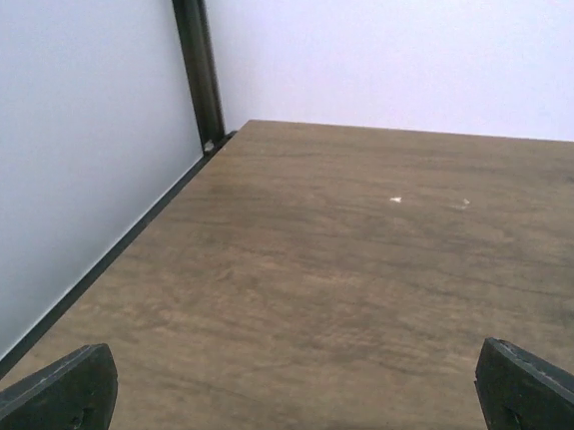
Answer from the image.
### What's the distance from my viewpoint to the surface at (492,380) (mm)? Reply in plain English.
Measured from the camera, the surface at (492,380) is 86 mm away.

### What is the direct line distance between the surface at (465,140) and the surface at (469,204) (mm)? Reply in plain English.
From the surface at (465,140) to the surface at (469,204) it is 139 mm.

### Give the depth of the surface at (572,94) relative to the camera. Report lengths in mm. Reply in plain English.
Relative to the camera, the surface at (572,94) sits at a depth of 417 mm.

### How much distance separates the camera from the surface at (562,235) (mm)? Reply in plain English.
The camera is separated from the surface at (562,235) by 309 mm.

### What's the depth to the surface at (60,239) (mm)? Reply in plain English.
By my estimate, the surface at (60,239) is 350 mm from the camera.

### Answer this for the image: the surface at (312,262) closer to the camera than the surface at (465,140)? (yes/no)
Yes

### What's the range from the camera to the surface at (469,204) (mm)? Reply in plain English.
From the lens, the surface at (469,204) is about 353 mm away.

